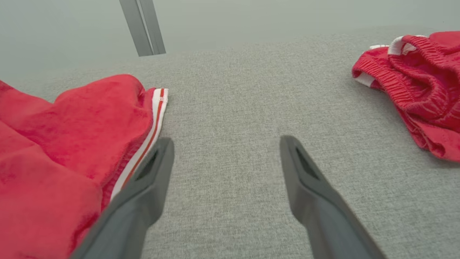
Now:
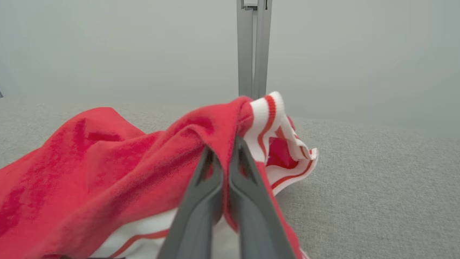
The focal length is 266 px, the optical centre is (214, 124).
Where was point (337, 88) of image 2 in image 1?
[229, 28]
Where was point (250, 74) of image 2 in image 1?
[144, 31]
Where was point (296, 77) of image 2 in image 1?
[189, 24]
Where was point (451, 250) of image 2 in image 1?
[297, 104]
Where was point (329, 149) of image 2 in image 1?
[200, 63]
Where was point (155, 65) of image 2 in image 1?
[42, 44]
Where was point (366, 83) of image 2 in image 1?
[253, 17]
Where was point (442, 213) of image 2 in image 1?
[293, 82]
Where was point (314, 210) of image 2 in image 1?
[177, 107]
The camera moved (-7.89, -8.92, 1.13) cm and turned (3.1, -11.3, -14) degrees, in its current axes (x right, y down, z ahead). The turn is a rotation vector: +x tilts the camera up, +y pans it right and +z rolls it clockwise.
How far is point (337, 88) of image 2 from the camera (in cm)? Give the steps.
In image 1: (229, 28)
Lens distortion: small
Corrected for the turn = (229, 28) rotated by (-3.1, 11.3, 14) degrees = (304, 53)
Disparity in y = 53 - 88 = -35 px
Pixels from centre = 53 - 124 = -71 px
Depth = (focal length · move down - pixels from centre · move ahead) / disparity = (266 · (-8.92) - (-71) · 1.13) / (-35) = (-2372.72 - (-80.23)) / (-35) = -2292.49 / (-35) = 65.5 cm
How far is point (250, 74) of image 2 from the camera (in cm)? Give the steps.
In image 1: (144, 31)
Lens distortion: small
Corrected for the turn = (144, 31) rotated by (-3.1, 11.3, 14) degrees = (220, 41)
Disparity in y = 41 - 74 = -33 px
Pixels from centre = 41 - 124 = -83 px
Depth = (focal length · move down - pixels from centre · move ahead) / disparity = (266 · (-8.92) - (-83) · 1.13) / (-33) = (-2372.72 - (-93.79)) / (-33) = -2278.93 / (-33) = 69.1 cm
